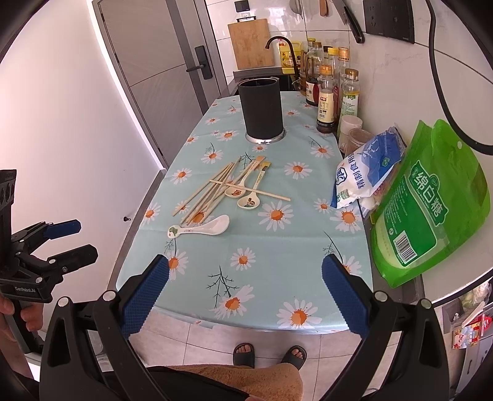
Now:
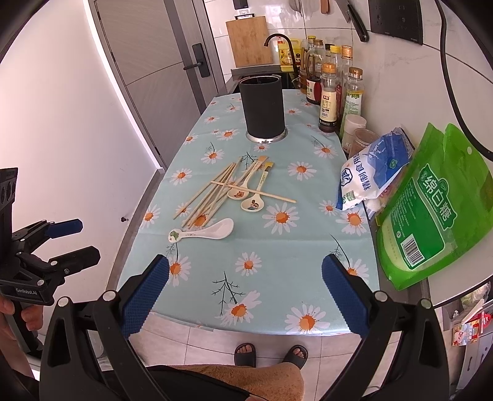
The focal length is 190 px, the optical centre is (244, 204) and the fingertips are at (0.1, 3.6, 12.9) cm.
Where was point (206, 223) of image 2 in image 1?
[203, 220]
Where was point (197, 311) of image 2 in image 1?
[192, 304]
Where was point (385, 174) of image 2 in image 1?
[378, 172]
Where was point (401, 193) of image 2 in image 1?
[394, 191]
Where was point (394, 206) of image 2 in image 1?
[387, 204]
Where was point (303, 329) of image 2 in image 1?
[295, 324]
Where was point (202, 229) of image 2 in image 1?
[200, 226]
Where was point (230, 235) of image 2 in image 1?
[226, 231]
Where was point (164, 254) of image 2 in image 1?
[163, 252]
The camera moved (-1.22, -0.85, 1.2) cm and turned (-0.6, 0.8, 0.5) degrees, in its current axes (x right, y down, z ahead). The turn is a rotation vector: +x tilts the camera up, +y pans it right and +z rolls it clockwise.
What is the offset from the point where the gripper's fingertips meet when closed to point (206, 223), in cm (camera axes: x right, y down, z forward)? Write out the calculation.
Match in image 1: (203, 220)
Lens distortion: small
Corrected for the turn = (203, 220) rotated by (0.6, -0.8, -0.5) degrees = (200, 218)
Shift in x = 200 - 206 = -6 px, too small to triangulate
Depth ≈ 35.7 cm
Right of the camera ≈ -7.3 cm
Down from the camera ≈ 3.6 cm
Offset = (right, down, depth) - fingertips = (-7.3, 3.6, 35.7) - (0.1, 3.6, 12.9) = (-7.4, 0.0, 22.8) cm
Would the fingertips close on that exact spot? no
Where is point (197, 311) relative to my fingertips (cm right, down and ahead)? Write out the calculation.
Match in image 1: (192, 304)
Lens distortion: too large to triangulate
Depth ≈ 25.5 cm
Right of the camera ≈ -7.4 cm
Down from the camera ≈ 16.6 cm
Offset = (right, down, depth) - fingertips = (-7.4, 16.6, 25.5) - (0.1, 3.6, 12.9) = (-7.5, 13.0, 12.6) cm
Would the fingertips close on that exact spot? no
